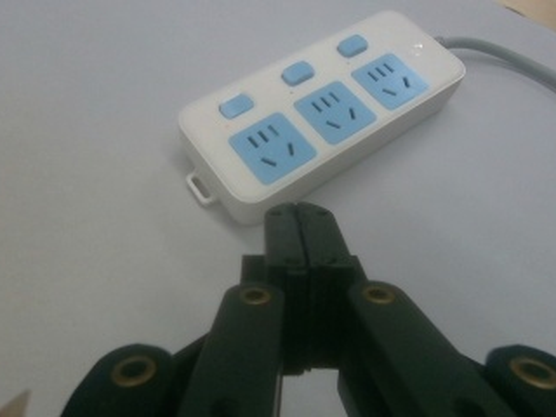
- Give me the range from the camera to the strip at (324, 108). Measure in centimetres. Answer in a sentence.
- The strip at (324, 108) lies at roughly 20.7 cm from the camera.
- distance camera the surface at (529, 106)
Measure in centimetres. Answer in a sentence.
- Along the camera's viewing axis, the surface at (529, 106) is 26.0 cm out.
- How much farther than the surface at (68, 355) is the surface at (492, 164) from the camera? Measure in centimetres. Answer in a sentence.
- The depth of the surface at (492, 164) minus the depth of the surface at (68, 355) comes out to 6.8 cm.
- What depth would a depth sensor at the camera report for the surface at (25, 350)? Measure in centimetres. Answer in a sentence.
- Relative to the camera, the surface at (25, 350) sits at a depth of 16.8 cm.
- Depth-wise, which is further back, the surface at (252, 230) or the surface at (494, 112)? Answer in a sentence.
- Of the surface at (252, 230) and the surface at (494, 112), the one sitting further away is the surface at (494, 112).
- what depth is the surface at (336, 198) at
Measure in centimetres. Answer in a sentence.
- In camera coordinates, the surface at (336, 198) has a depth of 21.6 cm.
